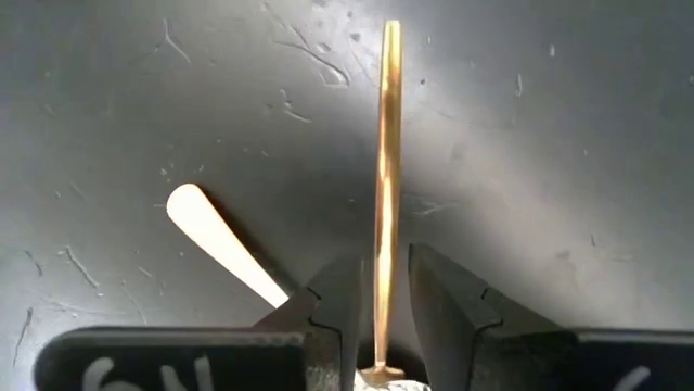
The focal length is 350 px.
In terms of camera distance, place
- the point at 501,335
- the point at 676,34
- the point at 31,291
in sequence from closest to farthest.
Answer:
the point at 501,335
the point at 676,34
the point at 31,291

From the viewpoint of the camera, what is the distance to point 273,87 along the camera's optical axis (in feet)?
0.512

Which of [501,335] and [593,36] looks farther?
[593,36]

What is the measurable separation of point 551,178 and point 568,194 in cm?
1.1

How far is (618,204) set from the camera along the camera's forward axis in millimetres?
159

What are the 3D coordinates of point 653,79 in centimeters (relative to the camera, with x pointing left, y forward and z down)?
(-13.2, 15.2, -5.1)

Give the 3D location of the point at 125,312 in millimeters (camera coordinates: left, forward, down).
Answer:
(111, 171, 57)

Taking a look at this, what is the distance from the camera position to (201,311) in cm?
17.0

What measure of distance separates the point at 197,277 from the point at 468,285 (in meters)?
0.137

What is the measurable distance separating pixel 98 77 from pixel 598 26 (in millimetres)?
222

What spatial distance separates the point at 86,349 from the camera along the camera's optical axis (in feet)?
0.113

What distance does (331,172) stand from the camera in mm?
160

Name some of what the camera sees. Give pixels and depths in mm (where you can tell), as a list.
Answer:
- thin gold knife [385,185]
- pale spoon handle [222,257]: 165 mm

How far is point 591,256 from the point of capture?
0.162 meters

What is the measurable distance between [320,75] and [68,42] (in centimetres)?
11.4

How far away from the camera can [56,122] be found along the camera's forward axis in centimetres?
16.1

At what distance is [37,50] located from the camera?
157 mm
